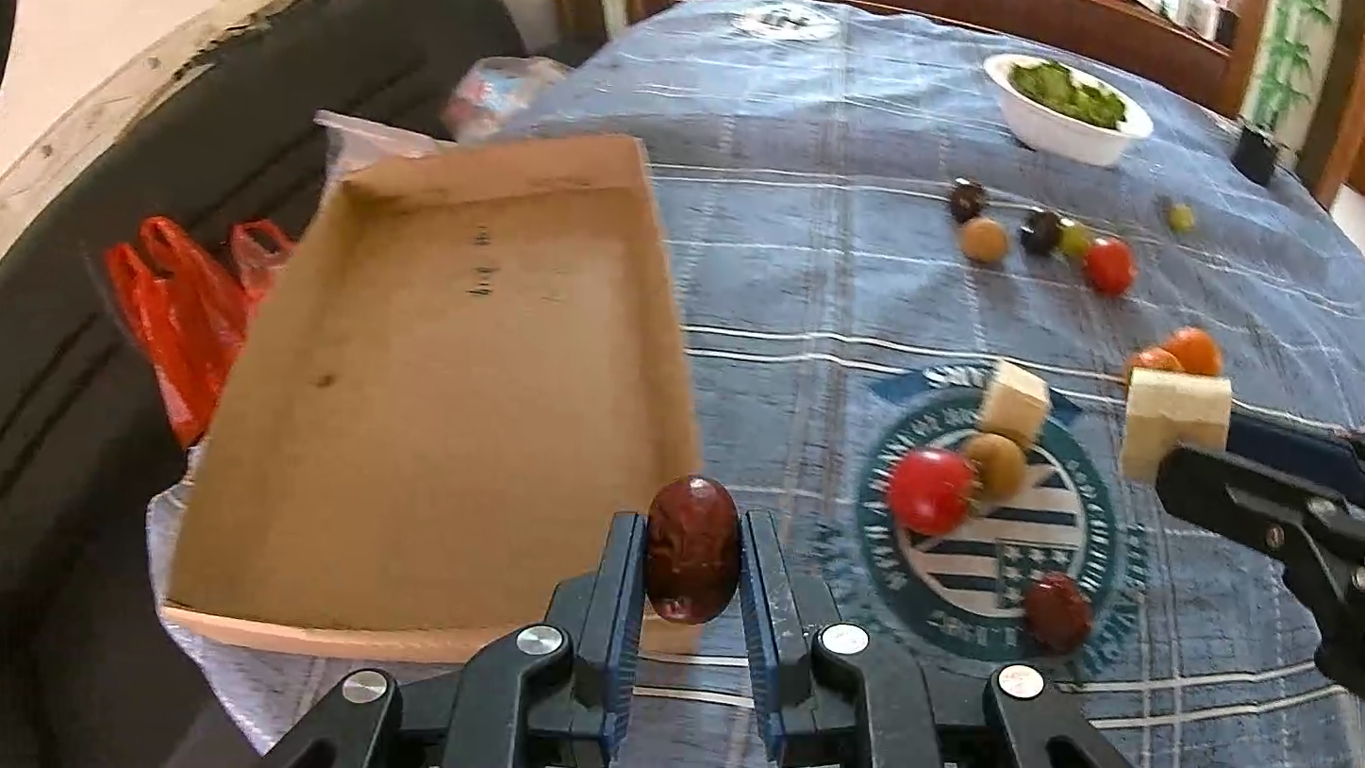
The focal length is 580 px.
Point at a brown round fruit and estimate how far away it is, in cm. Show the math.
Location: (694, 519)
Opposite edges: (691, 475), (691, 623)
Apparent size = 623 - 475 = 148 px
Physical size ≈ 3.1 cm
Distance from the camera = focal length * physical size / apparent size = 580 * 3.1 / 148 = 12.1 cm
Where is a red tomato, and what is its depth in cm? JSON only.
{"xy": [930, 490], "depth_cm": 18.9}
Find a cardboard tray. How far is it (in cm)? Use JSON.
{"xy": [458, 383], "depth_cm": 25.6}
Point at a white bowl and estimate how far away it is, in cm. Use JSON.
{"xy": [1035, 123], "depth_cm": 36.0}
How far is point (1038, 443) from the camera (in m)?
0.223
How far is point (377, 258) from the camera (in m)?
0.322
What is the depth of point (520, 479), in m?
0.224
